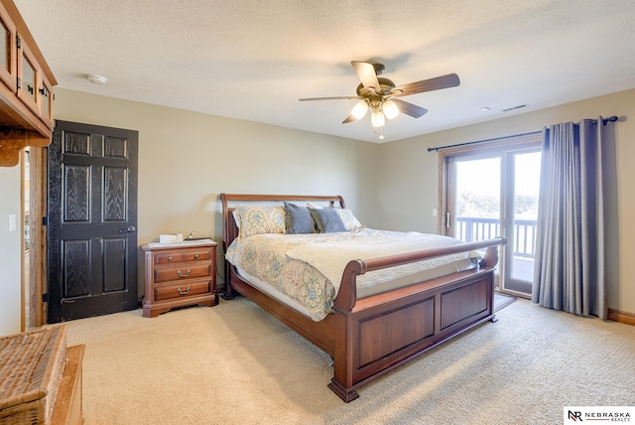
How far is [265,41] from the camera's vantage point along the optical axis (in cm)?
222

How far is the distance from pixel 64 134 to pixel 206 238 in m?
1.89

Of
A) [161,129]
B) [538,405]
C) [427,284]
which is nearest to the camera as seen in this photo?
[538,405]

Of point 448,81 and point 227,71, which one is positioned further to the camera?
point 227,71

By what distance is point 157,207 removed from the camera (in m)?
3.67

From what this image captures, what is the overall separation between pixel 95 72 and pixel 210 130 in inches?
56.2

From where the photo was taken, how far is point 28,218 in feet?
10.4

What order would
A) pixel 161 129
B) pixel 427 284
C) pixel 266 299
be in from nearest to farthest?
pixel 427 284, pixel 266 299, pixel 161 129

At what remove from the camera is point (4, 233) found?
6.75 ft

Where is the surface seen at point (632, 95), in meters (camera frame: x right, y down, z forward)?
(3.42, -1.27, 3.10)

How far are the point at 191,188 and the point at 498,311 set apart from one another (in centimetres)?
421

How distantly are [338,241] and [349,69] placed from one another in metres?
1.70

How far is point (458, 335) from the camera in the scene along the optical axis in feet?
9.08

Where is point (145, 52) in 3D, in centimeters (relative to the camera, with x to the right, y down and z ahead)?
(-145, -135, 240)

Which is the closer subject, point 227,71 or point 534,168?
point 227,71

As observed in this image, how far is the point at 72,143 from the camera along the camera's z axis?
309 cm

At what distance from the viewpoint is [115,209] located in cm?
333

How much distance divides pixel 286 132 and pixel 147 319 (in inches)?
127

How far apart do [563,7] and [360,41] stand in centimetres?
128

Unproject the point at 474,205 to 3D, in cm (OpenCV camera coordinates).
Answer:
(257, -12, 466)

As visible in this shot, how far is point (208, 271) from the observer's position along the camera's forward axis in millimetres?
3590

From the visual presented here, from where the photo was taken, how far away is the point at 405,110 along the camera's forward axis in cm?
279
